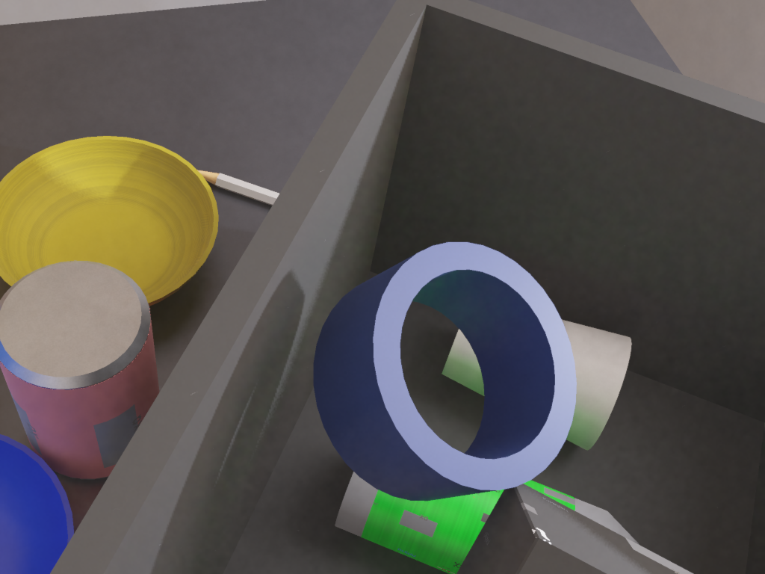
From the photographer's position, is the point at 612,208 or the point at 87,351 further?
the point at 612,208

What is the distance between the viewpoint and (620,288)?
0.547 metres

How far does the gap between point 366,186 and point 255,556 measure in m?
0.207

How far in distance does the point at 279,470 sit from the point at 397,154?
7.58 inches

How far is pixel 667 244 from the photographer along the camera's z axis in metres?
0.508

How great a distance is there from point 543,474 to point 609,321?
10.3 centimetres

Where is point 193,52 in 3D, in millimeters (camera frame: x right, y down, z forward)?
(-147, -183, 724)

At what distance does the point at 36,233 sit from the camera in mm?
595

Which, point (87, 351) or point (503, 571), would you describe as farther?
point (87, 351)

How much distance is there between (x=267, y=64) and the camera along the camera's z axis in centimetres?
72.8

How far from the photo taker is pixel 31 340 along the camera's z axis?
1.431 feet

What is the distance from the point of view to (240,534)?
0.499 metres

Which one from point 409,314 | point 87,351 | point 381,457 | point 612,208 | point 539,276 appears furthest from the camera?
point 409,314

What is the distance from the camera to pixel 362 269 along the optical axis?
0.582 m

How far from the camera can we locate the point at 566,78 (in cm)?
45.0

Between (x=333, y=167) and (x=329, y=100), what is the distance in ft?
1.150

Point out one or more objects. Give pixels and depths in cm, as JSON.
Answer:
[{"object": "bowl", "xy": [108, 212], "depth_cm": 61.8}]

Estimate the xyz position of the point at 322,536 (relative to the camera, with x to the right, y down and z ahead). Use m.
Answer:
(-0.033, 0.137, 0.511)
